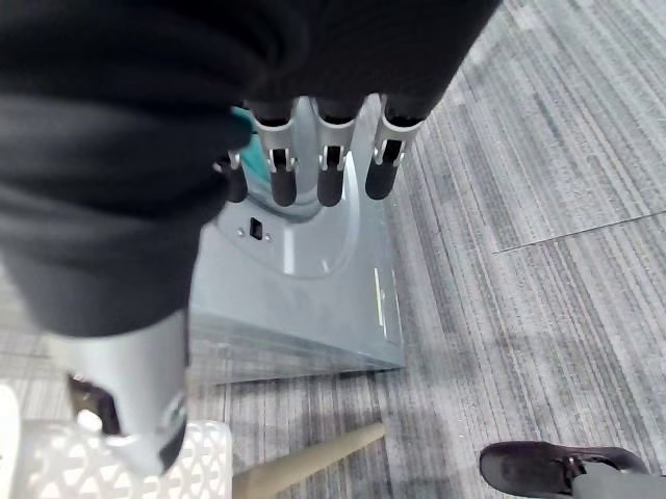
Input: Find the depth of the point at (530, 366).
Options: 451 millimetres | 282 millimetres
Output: 451 millimetres
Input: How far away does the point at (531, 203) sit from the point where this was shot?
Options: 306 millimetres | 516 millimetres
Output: 516 millimetres
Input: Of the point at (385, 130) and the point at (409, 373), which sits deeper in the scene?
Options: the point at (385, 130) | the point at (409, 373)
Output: the point at (409, 373)
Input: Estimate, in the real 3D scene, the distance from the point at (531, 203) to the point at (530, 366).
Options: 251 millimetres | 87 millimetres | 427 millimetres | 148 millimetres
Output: 251 millimetres
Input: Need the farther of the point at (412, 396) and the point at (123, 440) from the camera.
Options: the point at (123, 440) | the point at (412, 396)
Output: the point at (412, 396)
